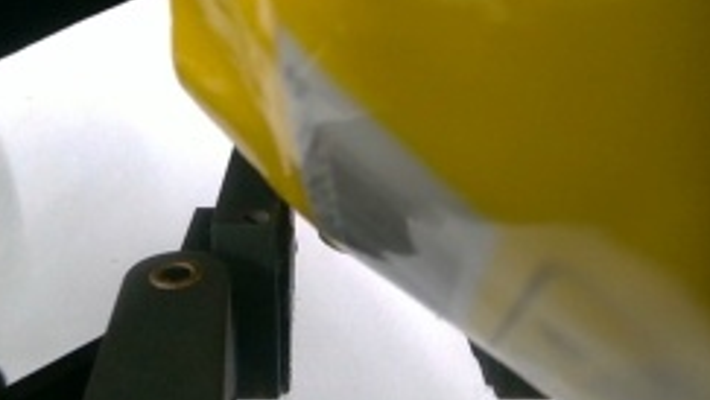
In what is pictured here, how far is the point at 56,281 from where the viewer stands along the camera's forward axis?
0.257 m

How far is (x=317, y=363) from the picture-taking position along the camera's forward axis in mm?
216

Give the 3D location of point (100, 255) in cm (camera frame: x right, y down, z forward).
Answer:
(-10.7, 2.3, 26.2)

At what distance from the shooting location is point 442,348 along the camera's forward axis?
212 millimetres

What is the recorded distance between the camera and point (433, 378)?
0.676 feet

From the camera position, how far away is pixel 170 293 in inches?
2.96

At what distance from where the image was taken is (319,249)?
0.804 feet

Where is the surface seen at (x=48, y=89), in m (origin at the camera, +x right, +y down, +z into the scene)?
(-0.175, -0.063, 0.347)

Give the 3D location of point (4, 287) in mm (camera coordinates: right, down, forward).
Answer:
(-147, 37, 260)

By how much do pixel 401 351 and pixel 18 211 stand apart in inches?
7.55

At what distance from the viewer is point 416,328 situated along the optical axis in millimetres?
218

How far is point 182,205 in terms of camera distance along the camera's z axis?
27.2 cm

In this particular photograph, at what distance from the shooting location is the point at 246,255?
86 millimetres

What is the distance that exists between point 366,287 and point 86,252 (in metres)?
0.123

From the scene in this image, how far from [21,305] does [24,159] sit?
0.092m

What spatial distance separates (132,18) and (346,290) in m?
0.245
